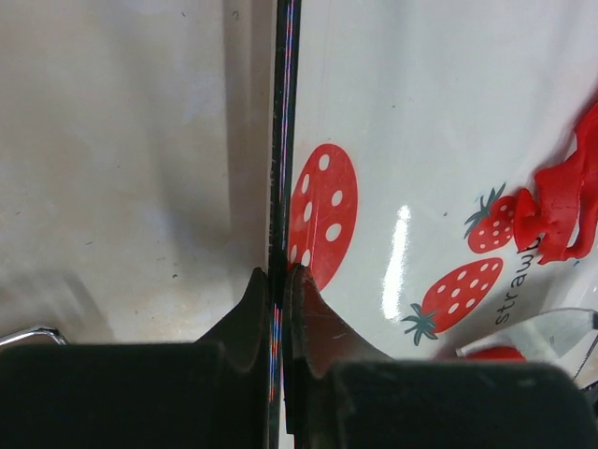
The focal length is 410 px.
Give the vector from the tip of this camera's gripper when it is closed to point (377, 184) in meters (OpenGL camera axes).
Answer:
(0.035, 0.034, -0.005)

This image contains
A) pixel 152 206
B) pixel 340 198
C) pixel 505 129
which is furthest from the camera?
pixel 505 129

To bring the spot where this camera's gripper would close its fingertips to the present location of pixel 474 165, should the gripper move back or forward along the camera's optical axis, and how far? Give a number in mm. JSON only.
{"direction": "forward", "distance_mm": 23}

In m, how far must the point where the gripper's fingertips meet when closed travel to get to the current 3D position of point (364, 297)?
0.051

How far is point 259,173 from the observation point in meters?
0.133

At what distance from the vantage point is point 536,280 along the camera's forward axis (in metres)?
0.246

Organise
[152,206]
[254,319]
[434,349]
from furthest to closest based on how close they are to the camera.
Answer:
[434,349] → [152,206] → [254,319]

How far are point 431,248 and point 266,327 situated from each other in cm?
11.0

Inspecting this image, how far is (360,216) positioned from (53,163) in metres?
0.105

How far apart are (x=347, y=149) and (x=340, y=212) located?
25 millimetres

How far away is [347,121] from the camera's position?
135 mm

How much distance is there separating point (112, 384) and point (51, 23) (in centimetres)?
9.3

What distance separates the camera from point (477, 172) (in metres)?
0.176

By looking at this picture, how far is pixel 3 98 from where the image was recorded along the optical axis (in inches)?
3.67

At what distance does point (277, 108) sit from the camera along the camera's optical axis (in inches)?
4.64

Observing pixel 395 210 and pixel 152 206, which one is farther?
pixel 395 210

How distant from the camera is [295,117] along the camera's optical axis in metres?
0.125

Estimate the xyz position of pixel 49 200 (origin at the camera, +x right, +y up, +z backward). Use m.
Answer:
(-0.069, 0.007, -0.109)

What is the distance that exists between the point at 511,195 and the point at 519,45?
7.0 cm

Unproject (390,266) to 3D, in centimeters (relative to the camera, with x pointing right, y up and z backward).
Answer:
(4.0, -1.8, -18.1)

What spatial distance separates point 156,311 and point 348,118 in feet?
0.311

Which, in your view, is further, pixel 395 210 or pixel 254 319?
pixel 395 210

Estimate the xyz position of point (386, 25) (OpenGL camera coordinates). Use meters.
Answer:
(0.027, 0.061, -0.125)

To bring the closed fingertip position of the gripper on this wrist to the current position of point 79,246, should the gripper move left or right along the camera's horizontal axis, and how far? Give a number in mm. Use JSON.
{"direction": "left", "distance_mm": 61}

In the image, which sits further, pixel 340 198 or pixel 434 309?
pixel 434 309

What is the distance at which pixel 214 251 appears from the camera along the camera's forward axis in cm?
14.0

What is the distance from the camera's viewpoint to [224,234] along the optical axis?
0.139 m
